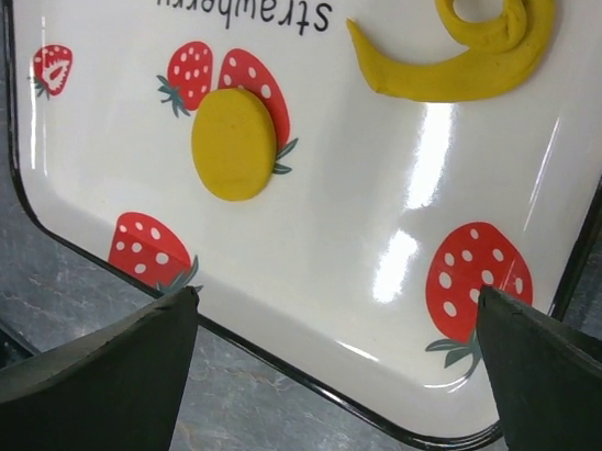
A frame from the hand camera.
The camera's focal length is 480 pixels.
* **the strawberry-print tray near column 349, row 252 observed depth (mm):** 214
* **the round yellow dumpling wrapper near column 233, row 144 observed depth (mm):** 234
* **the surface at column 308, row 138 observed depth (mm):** 216
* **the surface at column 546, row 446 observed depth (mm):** 93
